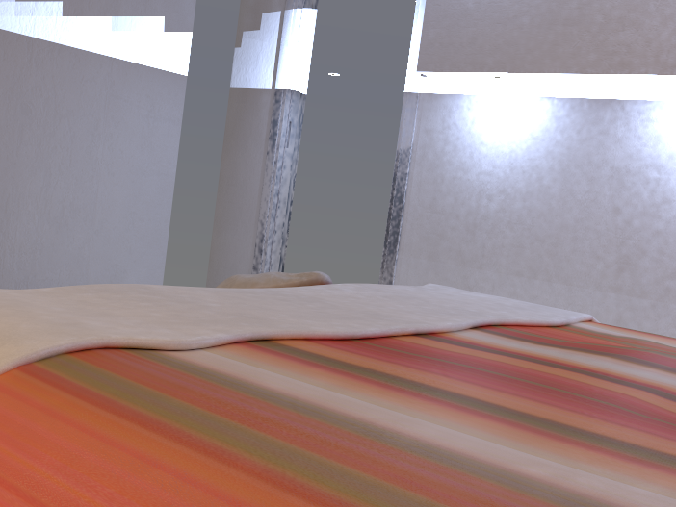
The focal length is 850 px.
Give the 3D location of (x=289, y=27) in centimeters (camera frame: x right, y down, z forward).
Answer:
(-28, -130, 491)

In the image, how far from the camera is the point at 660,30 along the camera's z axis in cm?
330

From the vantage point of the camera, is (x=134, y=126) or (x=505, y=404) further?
(x=134, y=126)

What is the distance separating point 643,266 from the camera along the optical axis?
3.53 metres

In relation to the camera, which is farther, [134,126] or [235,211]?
[235,211]

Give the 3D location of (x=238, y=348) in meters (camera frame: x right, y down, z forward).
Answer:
(-0.15, 0.14, 1.27)

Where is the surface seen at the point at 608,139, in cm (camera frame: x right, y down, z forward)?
(117, -49, 365)

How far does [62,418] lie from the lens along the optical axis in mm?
924

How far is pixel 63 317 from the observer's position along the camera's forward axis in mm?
1253

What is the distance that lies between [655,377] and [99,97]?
3.72 meters

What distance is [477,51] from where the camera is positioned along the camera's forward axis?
12.6ft

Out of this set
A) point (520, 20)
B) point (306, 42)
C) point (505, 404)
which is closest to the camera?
point (505, 404)

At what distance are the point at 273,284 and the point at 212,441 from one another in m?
1.35

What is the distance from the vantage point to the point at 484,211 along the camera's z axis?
4.04 metres

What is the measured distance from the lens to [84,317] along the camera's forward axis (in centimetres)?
128

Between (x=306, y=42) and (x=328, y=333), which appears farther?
(x=306, y=42)

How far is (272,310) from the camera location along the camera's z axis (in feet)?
5.24

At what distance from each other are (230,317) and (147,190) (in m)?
3.58

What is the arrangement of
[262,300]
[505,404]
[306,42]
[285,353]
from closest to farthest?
[505,404] < [285,353] < [262,300] < [306,42]

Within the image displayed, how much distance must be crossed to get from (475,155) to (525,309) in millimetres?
2026

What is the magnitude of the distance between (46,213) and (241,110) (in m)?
1.34

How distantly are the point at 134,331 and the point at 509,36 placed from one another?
2.92 meters

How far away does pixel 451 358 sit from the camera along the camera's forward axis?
4.56 feet
